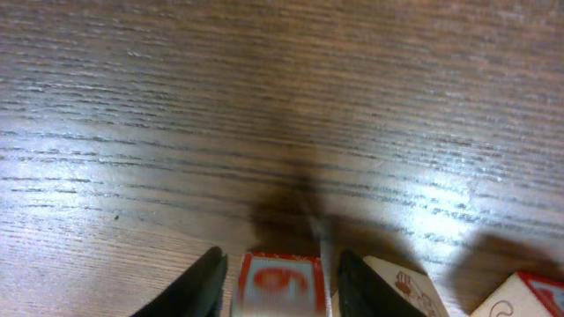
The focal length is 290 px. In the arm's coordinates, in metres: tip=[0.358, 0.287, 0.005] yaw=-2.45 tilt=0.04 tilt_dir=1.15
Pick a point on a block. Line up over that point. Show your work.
Block: pixel (527, 296)
Spot straight below the gripper: (278, 262)
Offset right in the picture ≈ 0.088 m
Offset up in the picture ≈ -0.016 m
Picture right, in the arm's axes = (cos(yaw), sin(yaw)) = (cos(-2.45), sin(-2.45)) = (-0.770, -0.638)
Picture up, in the arm's axes = (-sin(yaw), cos(yaw)) = (0.638, -0.770)
Move = offset right × picture right + offset up × picture up = 0.088 × (-0.770, -0.638) + (-0.016) × (0.638, -0.770) = (-0.078, -0.044) m
Target = tip + move = (0.358, 0.287) + (-0.078, -0.044) = (0.280, 0.243) m
Length of the move = √((-0.078)² + (-0.044)²) = 0.090 m
Lined up to begin with (within 0.02 m)? 0.090 ≥ 0.02, so no
